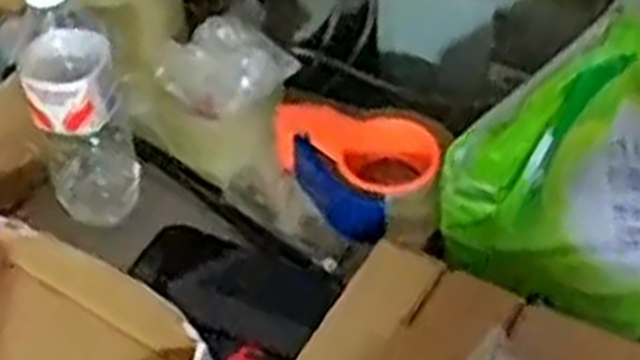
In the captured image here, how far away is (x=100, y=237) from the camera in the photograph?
930 millimetres

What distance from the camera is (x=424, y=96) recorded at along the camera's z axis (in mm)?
1181

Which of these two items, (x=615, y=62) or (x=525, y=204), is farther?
(x=525, y=204)

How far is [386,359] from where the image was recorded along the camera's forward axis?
67.4 centimetres

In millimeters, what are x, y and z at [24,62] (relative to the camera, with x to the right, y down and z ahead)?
(-216, -86, 828)

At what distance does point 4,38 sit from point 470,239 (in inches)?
16.19

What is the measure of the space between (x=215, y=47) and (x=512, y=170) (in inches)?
10.89

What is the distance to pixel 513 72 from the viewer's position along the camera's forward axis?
1088 mm

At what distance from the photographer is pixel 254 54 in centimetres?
94.8

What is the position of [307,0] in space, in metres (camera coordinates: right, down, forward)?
(-0.013, -0.188, 1.207)

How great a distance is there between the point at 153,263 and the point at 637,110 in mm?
371

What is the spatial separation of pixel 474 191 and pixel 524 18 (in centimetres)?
25.6

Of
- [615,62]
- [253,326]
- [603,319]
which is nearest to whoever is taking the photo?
[615,62]

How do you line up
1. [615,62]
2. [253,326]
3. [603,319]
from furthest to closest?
[603,319], [253,326], [615,62]

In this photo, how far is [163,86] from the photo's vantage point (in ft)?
3.213

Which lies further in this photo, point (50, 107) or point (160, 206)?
point (160, 206)

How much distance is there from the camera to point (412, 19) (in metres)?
1.068

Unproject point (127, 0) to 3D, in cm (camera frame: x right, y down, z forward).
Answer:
(-16.4, -15.3, 96.9)

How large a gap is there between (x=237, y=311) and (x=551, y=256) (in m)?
0.251

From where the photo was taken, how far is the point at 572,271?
904mm

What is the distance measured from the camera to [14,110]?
90.2 centimetres

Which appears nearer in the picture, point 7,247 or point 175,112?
point 7,247

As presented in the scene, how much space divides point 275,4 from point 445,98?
0.197m
